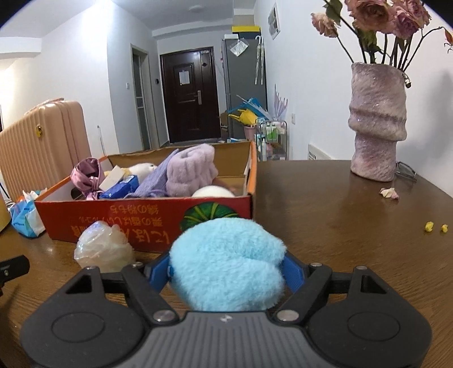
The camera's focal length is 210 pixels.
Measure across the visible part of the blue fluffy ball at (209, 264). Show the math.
Actual size ~ 6.5 cm
Endpoints: (170, 264), (279, 264)
Size in pixels = 279 - 170 = 109 px
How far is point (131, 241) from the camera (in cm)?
21.9
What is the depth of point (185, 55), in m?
3.570
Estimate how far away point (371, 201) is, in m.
0.286
